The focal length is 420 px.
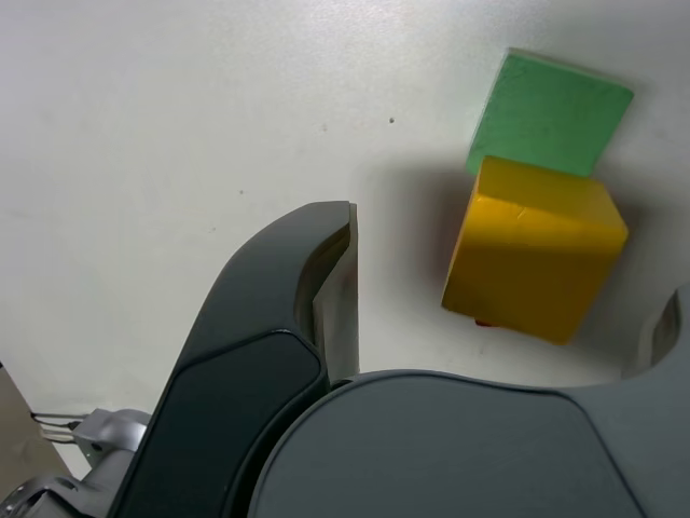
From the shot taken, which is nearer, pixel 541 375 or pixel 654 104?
pixel 654 104

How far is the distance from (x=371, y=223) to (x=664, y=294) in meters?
0.137

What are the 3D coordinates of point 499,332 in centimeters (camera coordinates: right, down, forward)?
(8.5, 3.9, 22.5)

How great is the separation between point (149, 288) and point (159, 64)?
6.10 inches

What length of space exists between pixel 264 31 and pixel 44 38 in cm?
13.3

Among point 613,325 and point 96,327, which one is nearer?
point 613,325

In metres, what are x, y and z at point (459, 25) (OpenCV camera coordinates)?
(0.045, -0.090, 0.160)

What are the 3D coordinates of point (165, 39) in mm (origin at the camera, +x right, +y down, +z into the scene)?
(-85, -107, 202)

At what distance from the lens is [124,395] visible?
38.6 cm

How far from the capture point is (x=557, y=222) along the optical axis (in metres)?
0.120

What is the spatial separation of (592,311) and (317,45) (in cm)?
17.7

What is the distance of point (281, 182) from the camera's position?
0.220m

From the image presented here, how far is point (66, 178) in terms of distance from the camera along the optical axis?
0.271 meters

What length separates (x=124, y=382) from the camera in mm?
374

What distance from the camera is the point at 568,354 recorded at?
21.8cm

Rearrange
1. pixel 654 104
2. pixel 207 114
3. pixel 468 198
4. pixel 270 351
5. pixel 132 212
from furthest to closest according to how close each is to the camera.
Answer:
pixel 132 212, pixel 207 114, pixel 468 198, pixel 654 104, pixel 270 351

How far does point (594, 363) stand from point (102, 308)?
337 mm

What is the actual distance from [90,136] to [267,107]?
0.401 ft

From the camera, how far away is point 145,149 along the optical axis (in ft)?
0.783

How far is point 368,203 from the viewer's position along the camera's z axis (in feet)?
0.691

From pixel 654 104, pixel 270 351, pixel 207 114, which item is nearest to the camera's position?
pixel 270 351

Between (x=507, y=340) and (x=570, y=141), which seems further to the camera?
(x=507, y=340)

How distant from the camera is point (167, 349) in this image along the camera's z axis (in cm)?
32.8
